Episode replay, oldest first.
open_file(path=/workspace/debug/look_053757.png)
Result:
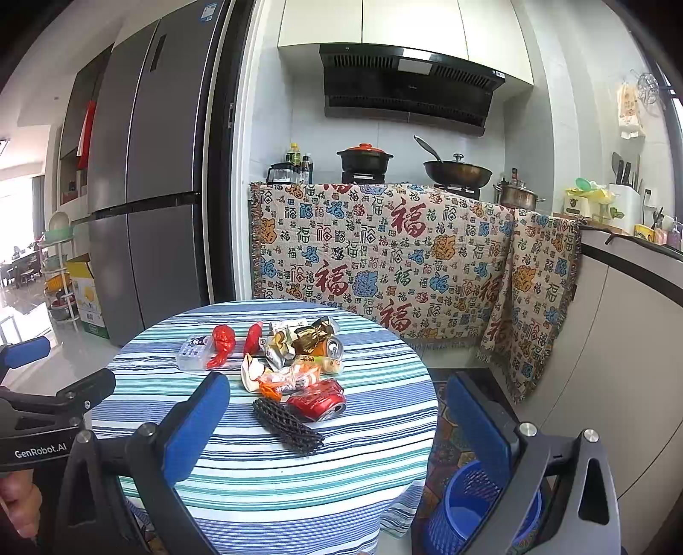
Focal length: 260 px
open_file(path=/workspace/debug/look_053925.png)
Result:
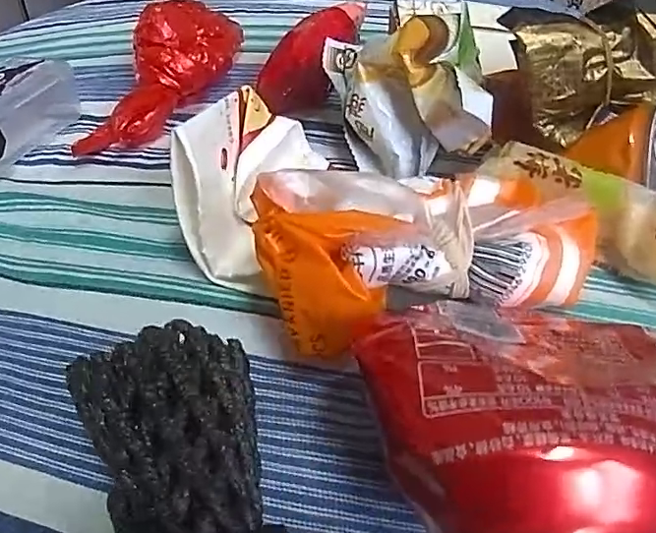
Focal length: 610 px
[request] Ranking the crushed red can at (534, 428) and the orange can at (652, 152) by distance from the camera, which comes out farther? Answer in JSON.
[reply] {"value": "orange can"}
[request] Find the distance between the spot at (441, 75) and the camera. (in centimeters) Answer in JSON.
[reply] {"value_cm": 20.7}
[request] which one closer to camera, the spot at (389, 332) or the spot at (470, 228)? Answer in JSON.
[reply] {"value": "spot at (389, 332)"}
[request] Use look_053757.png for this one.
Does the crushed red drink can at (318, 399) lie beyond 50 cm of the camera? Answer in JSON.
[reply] {"value": false}
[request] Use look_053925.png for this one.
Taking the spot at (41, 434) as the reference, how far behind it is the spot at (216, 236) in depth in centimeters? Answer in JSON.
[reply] {"value_cm": 3.2}
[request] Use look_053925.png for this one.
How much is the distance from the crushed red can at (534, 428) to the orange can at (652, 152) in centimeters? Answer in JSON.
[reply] {"value_cm": 15.5}
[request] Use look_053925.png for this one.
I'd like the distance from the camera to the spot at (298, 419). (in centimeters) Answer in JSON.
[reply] {"value_cm": 16.3}
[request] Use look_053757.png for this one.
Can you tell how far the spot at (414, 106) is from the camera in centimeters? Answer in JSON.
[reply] {"value_cm": 111.9}
